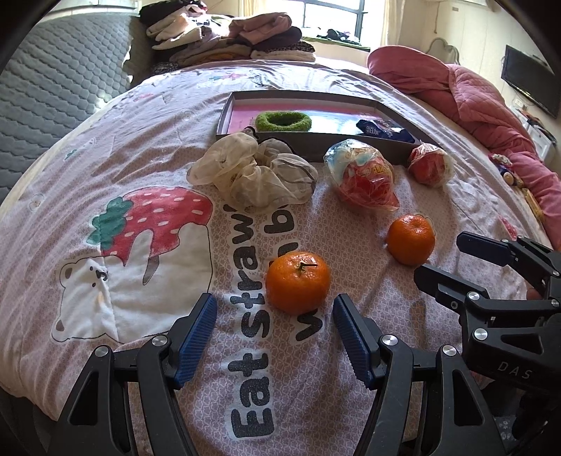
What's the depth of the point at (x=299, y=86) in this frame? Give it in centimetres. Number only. 45.3
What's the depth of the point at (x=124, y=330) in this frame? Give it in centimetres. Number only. 10.7
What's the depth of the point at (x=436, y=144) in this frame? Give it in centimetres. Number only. 23.1
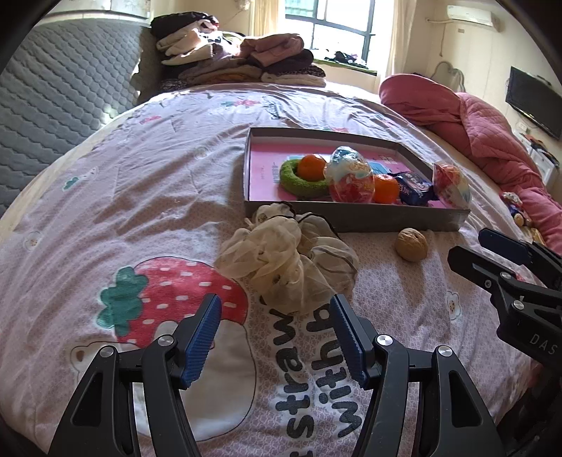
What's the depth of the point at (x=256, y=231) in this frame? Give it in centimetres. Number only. 13.2
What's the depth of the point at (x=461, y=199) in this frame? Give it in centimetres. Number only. 19.7
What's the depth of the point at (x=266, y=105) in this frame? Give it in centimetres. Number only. 51.6
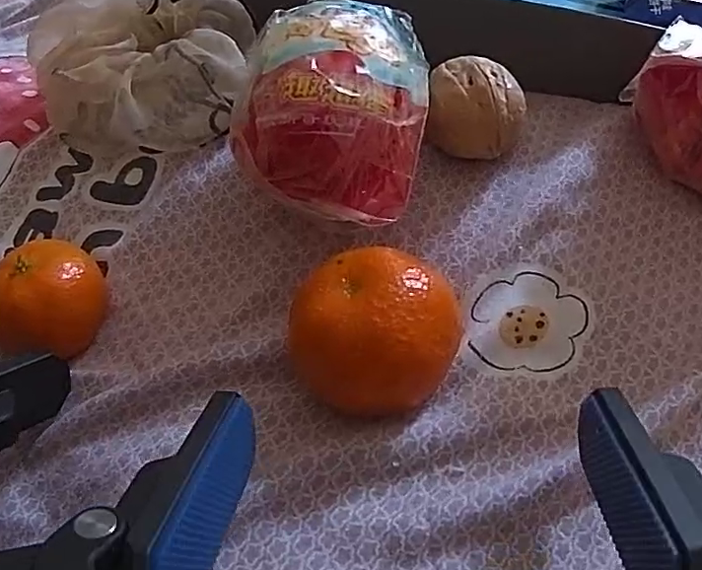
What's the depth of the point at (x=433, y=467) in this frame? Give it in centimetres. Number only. 13.0
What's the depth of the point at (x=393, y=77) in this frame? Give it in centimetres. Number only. 14.9
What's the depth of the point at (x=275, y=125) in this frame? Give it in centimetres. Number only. 14.4
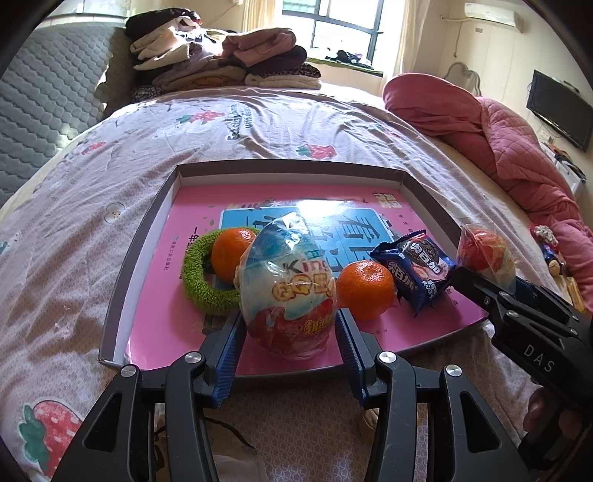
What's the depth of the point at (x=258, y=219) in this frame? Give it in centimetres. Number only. 21.4
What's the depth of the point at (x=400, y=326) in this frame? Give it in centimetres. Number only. 14.7
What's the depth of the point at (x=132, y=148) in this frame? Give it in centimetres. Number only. 30.7
